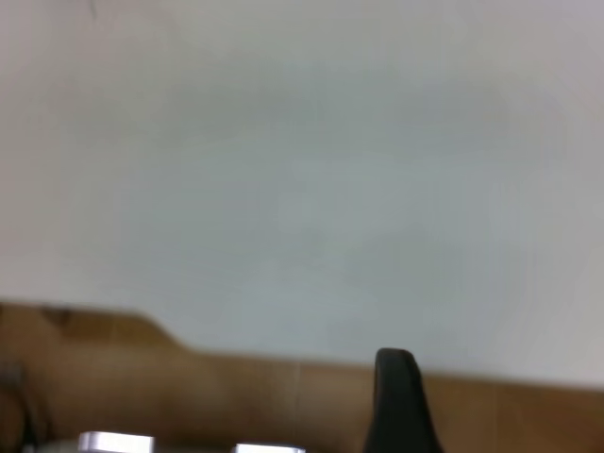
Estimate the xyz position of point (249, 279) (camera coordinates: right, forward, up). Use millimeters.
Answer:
(-37, 452, -38)

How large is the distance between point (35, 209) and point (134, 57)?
0.15 meters

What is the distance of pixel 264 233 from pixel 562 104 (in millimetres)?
262

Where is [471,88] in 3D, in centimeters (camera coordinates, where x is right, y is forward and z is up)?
(14.3, 47.4, 11.8)

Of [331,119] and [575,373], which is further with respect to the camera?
[331,119]

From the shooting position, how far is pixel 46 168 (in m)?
0.48

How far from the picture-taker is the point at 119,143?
0.48m

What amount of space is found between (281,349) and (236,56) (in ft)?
0.82

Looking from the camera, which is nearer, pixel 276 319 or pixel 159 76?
pixel 276 319

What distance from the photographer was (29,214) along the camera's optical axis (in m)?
0.47

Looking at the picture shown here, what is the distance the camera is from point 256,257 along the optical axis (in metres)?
0.46

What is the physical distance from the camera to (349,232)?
1.496 feet

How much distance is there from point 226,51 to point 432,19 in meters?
0.18

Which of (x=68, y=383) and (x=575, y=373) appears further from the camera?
(x=68, y=383)

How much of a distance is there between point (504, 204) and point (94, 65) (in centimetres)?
36.0

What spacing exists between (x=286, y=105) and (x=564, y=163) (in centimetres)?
22.7

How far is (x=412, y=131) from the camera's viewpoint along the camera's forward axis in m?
0.47

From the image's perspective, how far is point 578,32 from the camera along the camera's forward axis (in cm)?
47.7

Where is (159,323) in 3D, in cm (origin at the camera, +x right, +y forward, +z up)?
(-10.7, 44.9, -7.2)

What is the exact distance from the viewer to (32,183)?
1.572ft

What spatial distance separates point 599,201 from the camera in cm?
45.0
